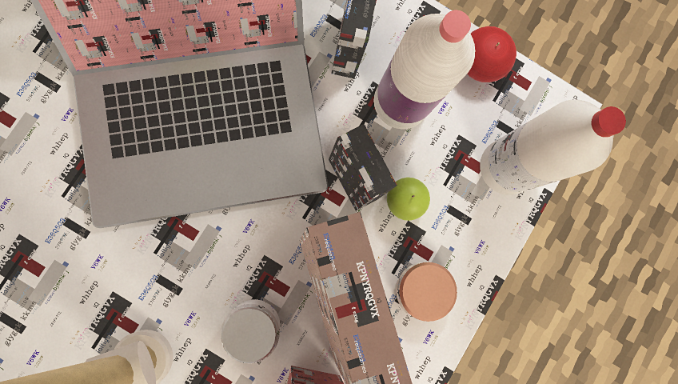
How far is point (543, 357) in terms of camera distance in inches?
63.42

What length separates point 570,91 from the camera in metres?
0.983

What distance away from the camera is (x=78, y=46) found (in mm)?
860

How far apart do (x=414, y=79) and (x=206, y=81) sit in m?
0.347

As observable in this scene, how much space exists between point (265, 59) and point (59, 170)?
0.343 meters

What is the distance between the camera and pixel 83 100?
2.967 ft

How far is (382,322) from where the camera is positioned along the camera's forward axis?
0.600 meters

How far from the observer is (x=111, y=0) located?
0.803 metres

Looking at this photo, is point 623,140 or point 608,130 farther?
point 623,140

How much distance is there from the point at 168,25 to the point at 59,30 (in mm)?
142

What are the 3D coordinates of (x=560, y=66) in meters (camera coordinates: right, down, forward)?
(0.612, -0.348, 1.710)

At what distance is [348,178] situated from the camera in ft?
2.770

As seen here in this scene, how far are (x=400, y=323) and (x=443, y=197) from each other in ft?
0.661

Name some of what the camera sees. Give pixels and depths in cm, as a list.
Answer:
- bottle (552, 147): 71.6 cm
- box (353, 302): 60.0 cm
- laptop (189, 103): 91.6 cm

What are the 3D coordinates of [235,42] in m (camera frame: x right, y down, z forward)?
(-0.153, -0.221, 0.911)

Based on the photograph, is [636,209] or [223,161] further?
[636,209]

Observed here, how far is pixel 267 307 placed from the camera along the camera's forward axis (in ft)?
2.700

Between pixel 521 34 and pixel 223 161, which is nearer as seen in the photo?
pixel 223 161
